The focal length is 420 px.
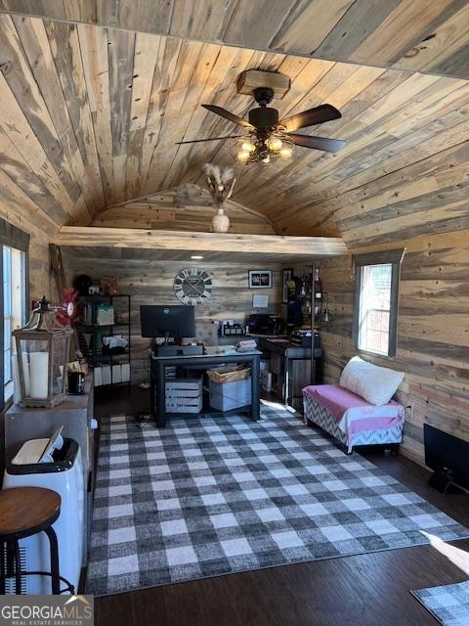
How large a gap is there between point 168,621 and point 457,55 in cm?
262

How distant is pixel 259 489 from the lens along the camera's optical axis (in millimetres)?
3389

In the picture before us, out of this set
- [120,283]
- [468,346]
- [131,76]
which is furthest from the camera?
[120,283]

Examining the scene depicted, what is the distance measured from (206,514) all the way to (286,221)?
408 centimetres

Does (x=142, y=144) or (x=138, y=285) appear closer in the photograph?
(x=142, y=144)

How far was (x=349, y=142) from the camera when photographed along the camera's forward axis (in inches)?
128

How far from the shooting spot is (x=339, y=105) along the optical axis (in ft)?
9.42

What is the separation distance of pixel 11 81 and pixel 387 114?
7.40ft

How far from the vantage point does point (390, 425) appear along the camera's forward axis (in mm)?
4145

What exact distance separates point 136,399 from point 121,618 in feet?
13.0

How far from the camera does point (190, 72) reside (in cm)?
245

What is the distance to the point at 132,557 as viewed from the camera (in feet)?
8.31

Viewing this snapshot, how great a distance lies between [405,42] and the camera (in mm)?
1150

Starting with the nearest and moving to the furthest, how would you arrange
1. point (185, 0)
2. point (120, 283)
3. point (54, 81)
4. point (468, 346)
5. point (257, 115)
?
point (185, 0), point (54, 81), point (257, 115), point (468, 346), point (120, 283)

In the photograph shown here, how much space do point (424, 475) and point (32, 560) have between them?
3213 millimetres

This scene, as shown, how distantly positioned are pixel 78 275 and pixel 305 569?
5166mm

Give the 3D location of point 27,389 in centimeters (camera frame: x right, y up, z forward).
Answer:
(-115, -43, 231)

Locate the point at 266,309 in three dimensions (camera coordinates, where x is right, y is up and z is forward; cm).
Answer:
(54, 6, 714)

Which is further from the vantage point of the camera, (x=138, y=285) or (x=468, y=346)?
(x=138, y=285)

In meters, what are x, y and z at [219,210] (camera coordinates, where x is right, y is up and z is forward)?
(-0.17, 1.15, 4.68)

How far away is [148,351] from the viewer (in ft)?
22.0

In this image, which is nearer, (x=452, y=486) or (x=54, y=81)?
(x=54, y=81)

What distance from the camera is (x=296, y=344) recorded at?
18.6 ft
